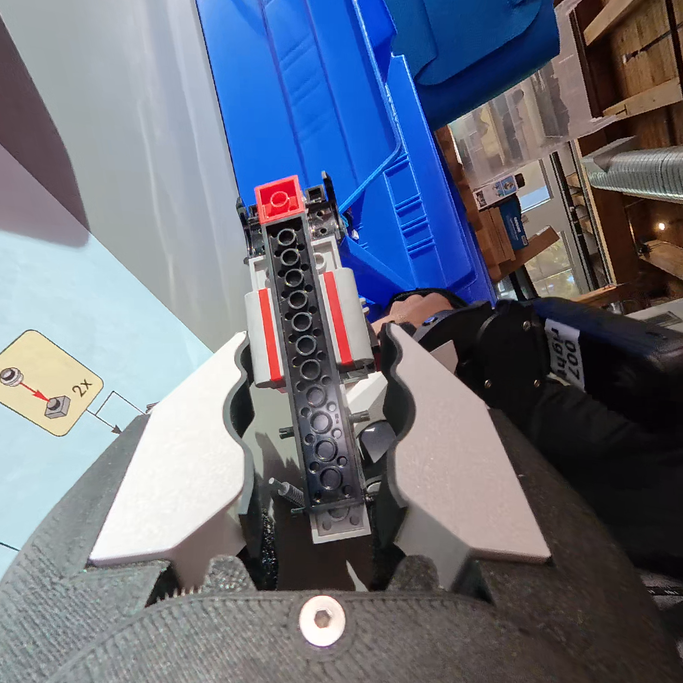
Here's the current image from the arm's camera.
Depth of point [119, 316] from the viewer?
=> 133 millimetres
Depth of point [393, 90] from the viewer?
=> 414 millimetres
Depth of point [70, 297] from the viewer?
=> 120 millimetres
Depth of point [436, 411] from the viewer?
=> 93 millimetres
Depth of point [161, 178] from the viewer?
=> 181 millimetres
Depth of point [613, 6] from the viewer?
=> 4949 millimetres
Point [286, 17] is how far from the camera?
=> 221 millimetres
